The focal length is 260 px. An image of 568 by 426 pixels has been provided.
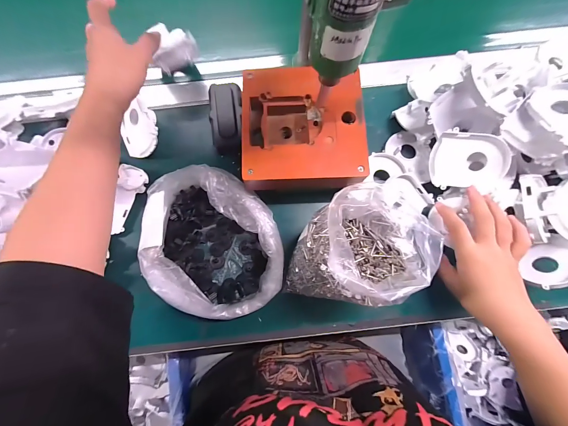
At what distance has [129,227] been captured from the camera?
1.186ft

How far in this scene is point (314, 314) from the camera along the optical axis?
0.34 metres

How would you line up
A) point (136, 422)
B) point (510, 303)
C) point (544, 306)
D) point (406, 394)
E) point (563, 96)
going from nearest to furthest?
1. point (406, 394)
2. point (510, 303)
3. point (563, 96)
4. point (544, 306)
5. point (136, 422)

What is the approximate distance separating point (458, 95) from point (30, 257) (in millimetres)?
459

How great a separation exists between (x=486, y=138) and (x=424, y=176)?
0.08m

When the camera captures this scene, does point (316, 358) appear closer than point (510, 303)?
No

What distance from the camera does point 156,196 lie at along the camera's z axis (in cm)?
34.3

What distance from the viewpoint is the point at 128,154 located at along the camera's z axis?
0.37 meters

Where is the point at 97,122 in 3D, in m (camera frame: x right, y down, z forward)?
(-0.186, -0.090, 0.257)

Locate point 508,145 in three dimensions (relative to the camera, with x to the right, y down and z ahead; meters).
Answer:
(0.264, -0.080, 0.316)

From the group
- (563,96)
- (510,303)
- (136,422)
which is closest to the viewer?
(510,303)

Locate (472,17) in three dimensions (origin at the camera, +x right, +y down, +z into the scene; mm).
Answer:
(747, -778, 1062)

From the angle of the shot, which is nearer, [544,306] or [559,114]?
[559,114]

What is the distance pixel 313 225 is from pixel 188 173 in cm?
17.6

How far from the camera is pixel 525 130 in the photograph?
1.014ft

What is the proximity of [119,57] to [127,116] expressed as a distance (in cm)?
11.9

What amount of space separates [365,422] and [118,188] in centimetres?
38.2

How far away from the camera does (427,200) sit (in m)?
0.36

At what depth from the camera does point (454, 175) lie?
0.34 m

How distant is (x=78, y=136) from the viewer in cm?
24.5

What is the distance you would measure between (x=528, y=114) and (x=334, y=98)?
0.22 metres

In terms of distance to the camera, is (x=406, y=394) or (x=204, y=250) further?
(x=204, y=250)

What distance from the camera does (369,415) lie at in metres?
0.22
